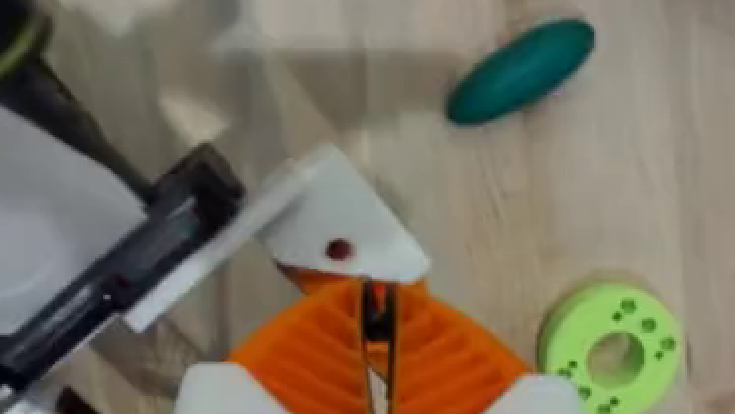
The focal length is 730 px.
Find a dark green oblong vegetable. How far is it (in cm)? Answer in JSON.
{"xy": [520, 74], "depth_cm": 38.7}
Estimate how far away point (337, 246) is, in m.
0.25
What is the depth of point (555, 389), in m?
0.16
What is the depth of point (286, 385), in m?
0.16
